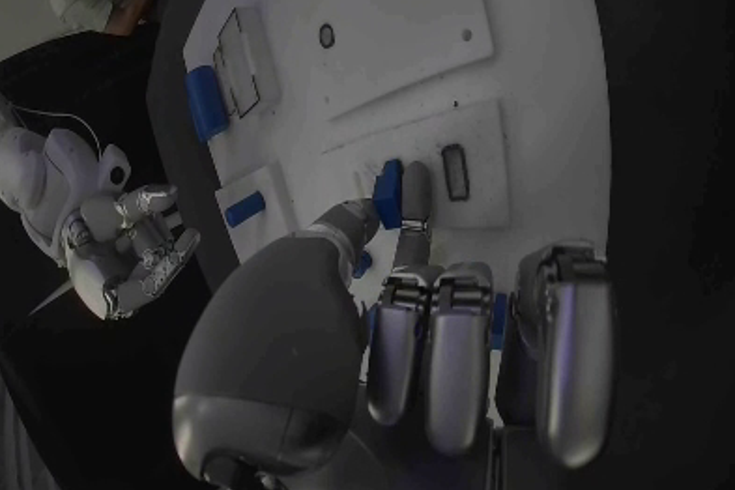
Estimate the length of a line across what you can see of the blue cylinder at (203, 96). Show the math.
True size ≈ 6.0 cm
Endpoints: (196, 67), (214, 136)
Size in pixels = sqrt((214 - 196)^2 + (136 - 67)^2) = 71 px
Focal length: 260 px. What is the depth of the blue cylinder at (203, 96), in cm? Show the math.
Depth = focal length * true size / size in pixels = 260 * 6.0 / 71 = 22.0 cm
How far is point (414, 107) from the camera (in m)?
0.122
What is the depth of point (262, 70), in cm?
16.2
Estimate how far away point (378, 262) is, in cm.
17.9
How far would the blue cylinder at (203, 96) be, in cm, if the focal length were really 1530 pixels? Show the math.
Depth = focal length * true size / size in pixels = 1530 * 6.0 / 71 = 129.3 cm
